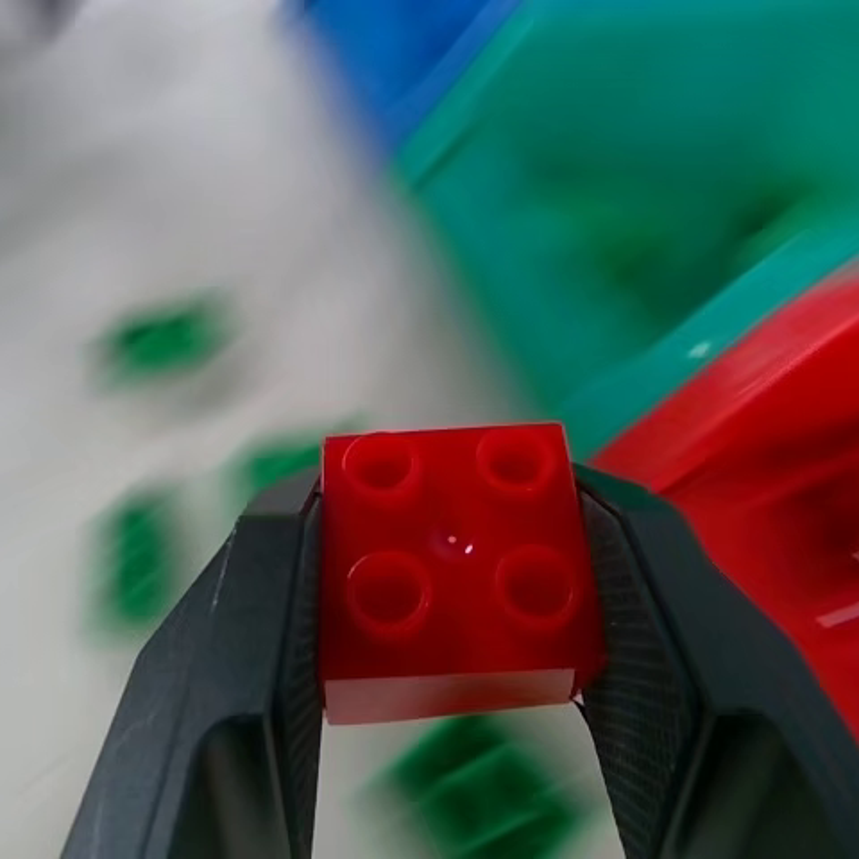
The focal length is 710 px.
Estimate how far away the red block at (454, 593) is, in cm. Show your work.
True size ≈ 3.4 cm
Endpoints: (438, 431), (466, 710)
Size in the image = √((466 − 438)² + (710 − 431)²) = 280 px
Depth = focal length × true size / size in the image = 710 × 3.4 / 280 = 8.6 cm
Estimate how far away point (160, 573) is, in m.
0.190
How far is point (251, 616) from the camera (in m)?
0.064
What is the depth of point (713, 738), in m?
0.058
